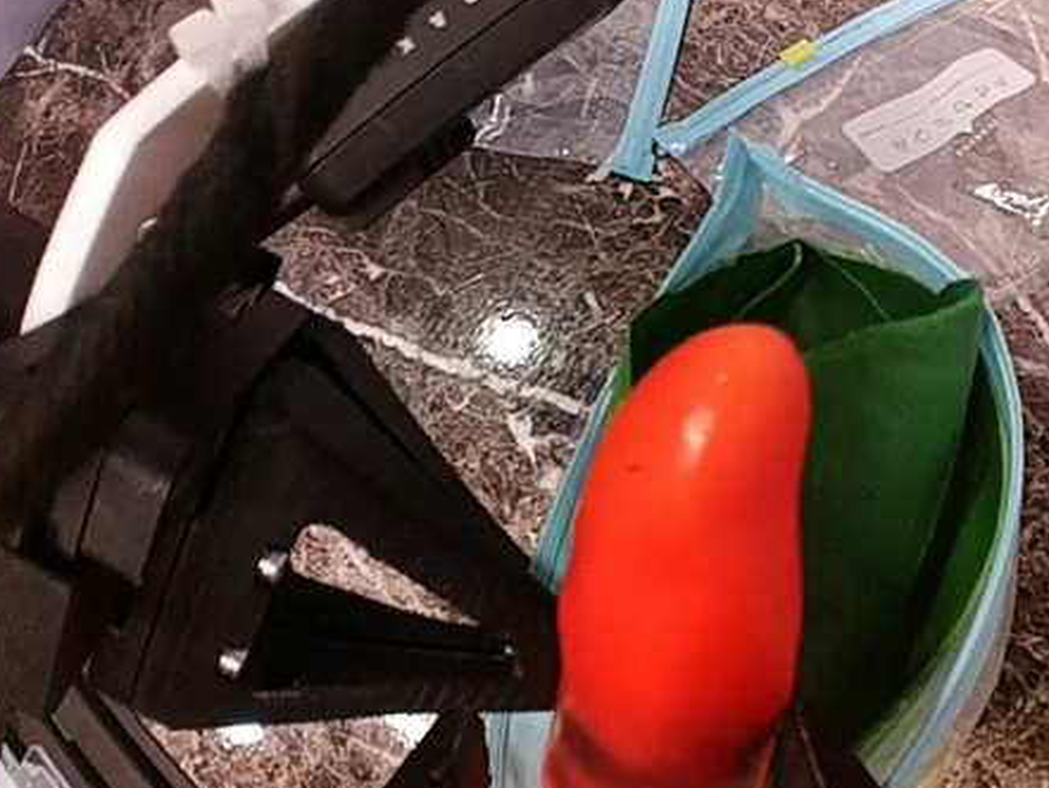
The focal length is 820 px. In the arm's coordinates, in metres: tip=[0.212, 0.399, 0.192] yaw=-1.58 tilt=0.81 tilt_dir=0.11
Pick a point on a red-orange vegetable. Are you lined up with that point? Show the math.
Red-orange vegetable: at (681, 596)
Going straight down, the gripper lands at: (632, 744)
Gap right in the image ≈ 0.008 m
Gap up in the image ≈ 0.019 m
Image right, in the arm's axes = (cos(yaw), sin(yaw)) = (cos(-1.58), sin(-1.58)) = (-0.009, -1.000)
Image up, in the arm's axes = (-sin(yaw), cos(yaw)) = (1.000, -0.009)
Move = gap right · image right + gap up · image up = 0.008 · (-0.009, -1.000) + 0.019 · (1.000, -0.009) = (0.019, -0.008) m
Target = tip + move = (0.212, 0.399) + (0.019, -0.008) = (0.231, 0.391) m
Length of the move = √(0.019² + (-0.008)²) = 0.021 m
Lined up (within 0.02 m)? 0.021 ≥ 0.02, so no
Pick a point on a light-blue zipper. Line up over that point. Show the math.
Light-blue zipper: at (633, 160)
Going straight down, the gripper lands at: (632, 744)
Gap right in the image ≈ -0.020 m
Gap up in the image ≈ 0.193 m
Image right, in the arm's axes = (cos(yaw), sin(yaw)) = (cos(-1.58), sin(-1.58)) = (-0.009, -1.000)
Image up, in the arm's axes = (-sin(yaw), cos(yaw)) = (1.000, -0.009)
Move = gap right · image right + gap up · image up = -0.020 · (-0.009, -1.000) + 0.193 · (1.000, -0.009) = (0.193, 0.018) m
Target = tip + move = (0.212, 0.399) + (0.193, 0.018) = (0.405, 0.417) m
Length of the move = √(0.193² + 0.018²) = 0.194 m
Lined up before the move (within 0.02 m)? 0.194 ≥ 0.02, so no
